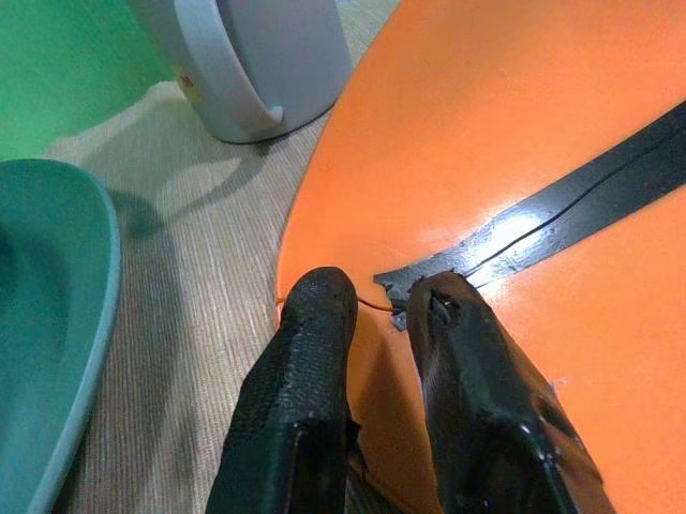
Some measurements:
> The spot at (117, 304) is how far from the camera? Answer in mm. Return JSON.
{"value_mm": 97}
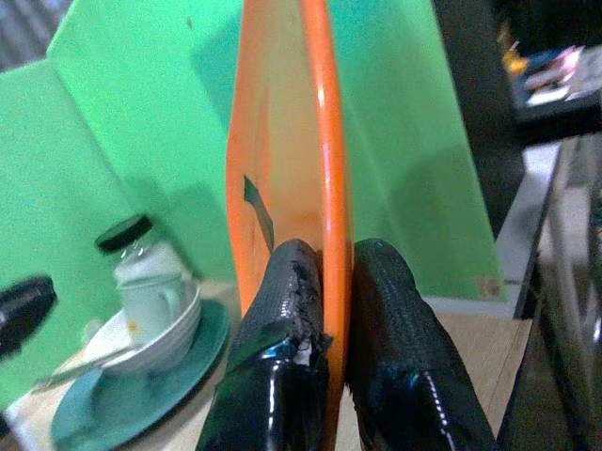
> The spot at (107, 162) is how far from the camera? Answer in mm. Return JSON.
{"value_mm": 646}
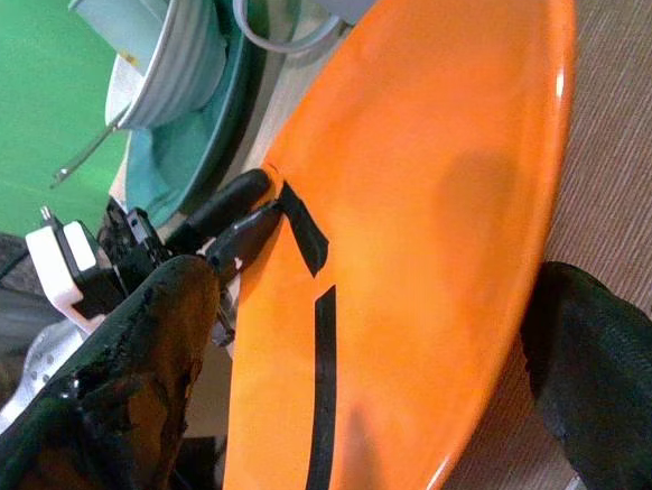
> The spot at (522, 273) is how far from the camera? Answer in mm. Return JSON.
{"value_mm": 76}
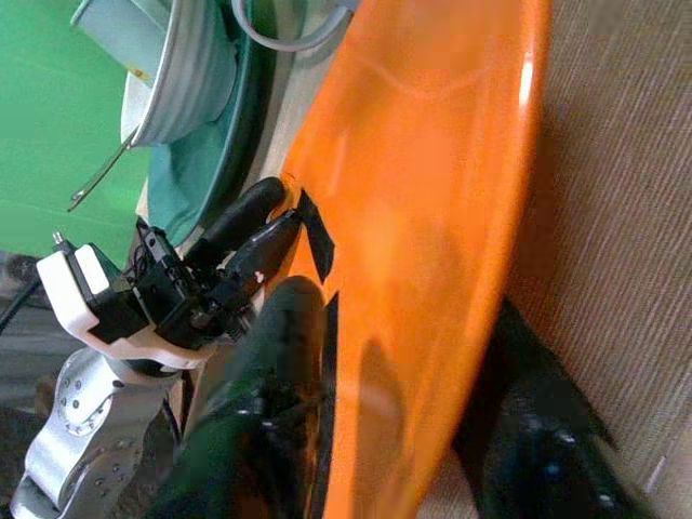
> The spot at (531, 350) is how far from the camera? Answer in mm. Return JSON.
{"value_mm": 70}
